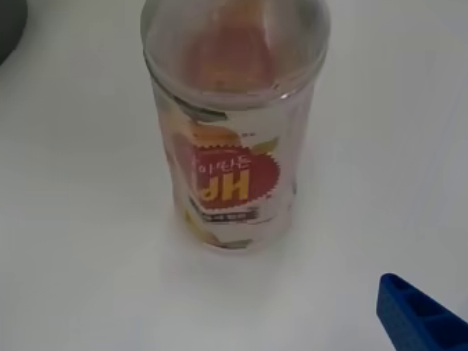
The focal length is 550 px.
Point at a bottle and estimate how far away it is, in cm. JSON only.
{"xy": [235, 42], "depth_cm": 17.3}
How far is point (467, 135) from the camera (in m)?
0.327
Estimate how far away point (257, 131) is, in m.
0.202
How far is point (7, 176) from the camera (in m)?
0.345
